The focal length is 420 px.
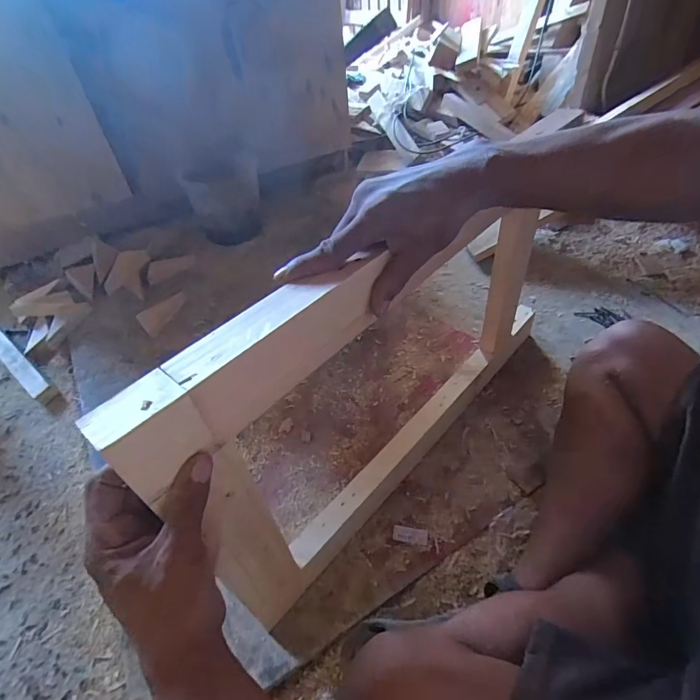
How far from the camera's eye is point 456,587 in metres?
0.538

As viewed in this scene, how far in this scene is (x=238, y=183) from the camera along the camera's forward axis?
1129 millimetres

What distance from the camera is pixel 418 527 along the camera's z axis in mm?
591

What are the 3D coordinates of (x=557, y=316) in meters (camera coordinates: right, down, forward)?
(0.432, -0.070, 0.868)

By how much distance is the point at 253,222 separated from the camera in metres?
1.174

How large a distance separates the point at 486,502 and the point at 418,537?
4.50 inches

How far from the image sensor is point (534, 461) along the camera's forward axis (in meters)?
0.644

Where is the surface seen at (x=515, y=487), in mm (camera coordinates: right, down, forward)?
(247, 205, 622)

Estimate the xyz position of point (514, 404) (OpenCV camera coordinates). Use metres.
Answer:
(0.290, 0.097, 0.732)

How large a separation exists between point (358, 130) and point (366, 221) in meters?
1.191

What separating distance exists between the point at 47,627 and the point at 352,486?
43.8 cm

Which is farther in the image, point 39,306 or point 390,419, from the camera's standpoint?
point 39,306

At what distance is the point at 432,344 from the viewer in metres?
0.843

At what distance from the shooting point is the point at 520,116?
49.56 inches

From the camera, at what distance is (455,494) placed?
0.621m

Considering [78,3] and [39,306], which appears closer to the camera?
[78,3]

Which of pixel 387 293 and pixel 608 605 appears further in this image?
pixel 608 605

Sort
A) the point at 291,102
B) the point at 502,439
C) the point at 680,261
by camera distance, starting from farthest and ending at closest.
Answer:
the point at 291,102 → the point at 680,261 → the point at 502,439

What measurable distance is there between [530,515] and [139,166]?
1.167 metres

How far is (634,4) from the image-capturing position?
98.9 centimetres

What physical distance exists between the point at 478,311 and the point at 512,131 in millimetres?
694

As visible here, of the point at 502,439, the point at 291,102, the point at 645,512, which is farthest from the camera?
the point at 291,102

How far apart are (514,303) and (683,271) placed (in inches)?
20.42
